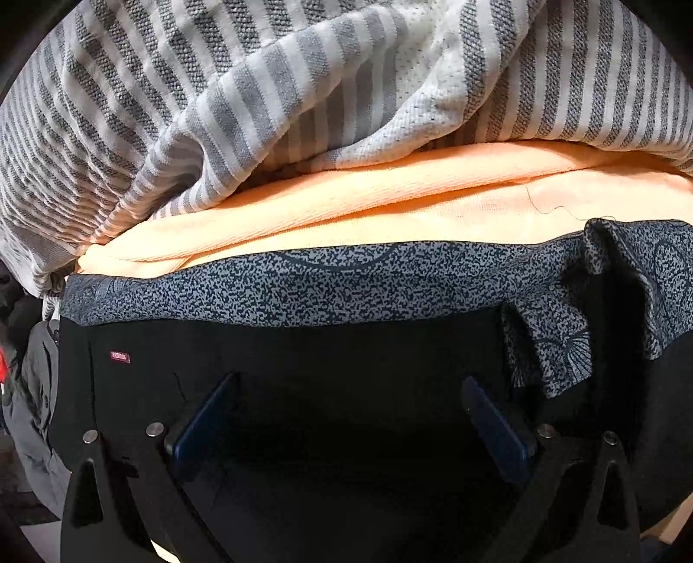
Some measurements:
In the comparison between the point at x=138, y=171 and the point at x=363, y=71, the closer to the camera is the point at x=363, y=71.
Measured from the camera, the point at x=369, y=71 is 0.097 meters away.
Going straight from the point at x=138, y=171 to the point at x=363, y=71 covers 0.173 meters.
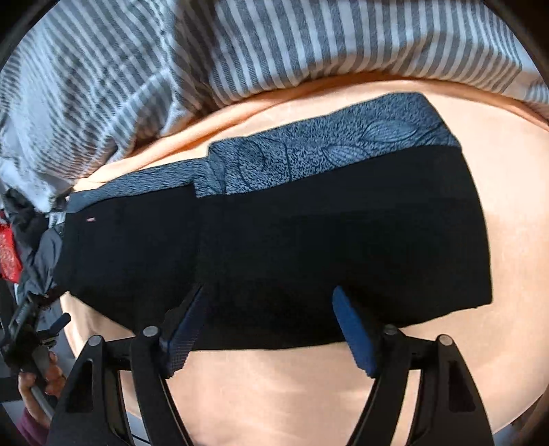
In the comparison between the point at x=189, y=144 and the point at x=302, y=407, the closer to the camera is the point at x=302, y=407.
Measured from the camera, the point at x=325, y=310 is 0.139 meters away.
Going straight from the point at x=325, y=310 to the point at x=248, y=282 covers 0.063 meters.
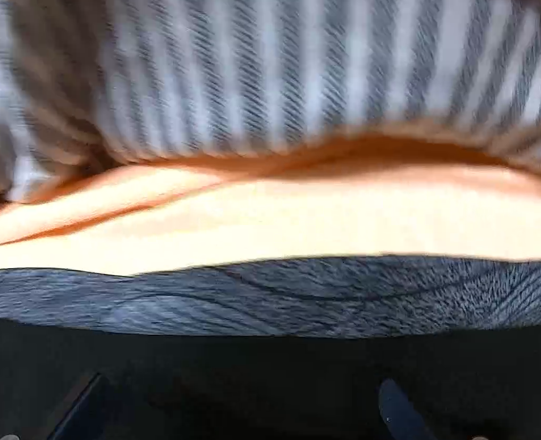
In the comparison between the point at x=211, y=378 and the point at x=366, y=45, the closer to the camera is the point at x=366, y=45.
Measured from the camera, the point at x=25, y=218 is 0.160 meters away.
Going straight from the point at x=47, y=391 to the point at x=284, y=379 covers 0.142 meters.
